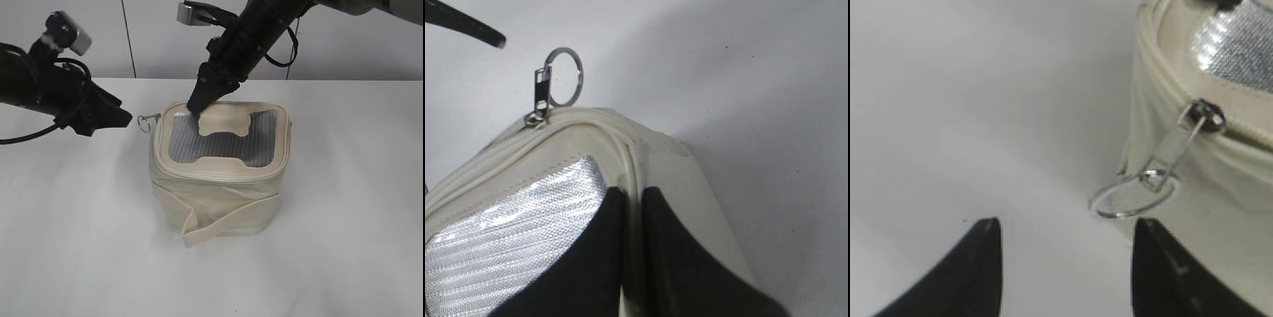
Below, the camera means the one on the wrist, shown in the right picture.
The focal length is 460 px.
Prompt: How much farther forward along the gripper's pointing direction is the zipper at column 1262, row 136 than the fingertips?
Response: Looks like 0.020 m.

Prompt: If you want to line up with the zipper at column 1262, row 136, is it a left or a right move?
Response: Right for the zipper at column 1262, row 136.

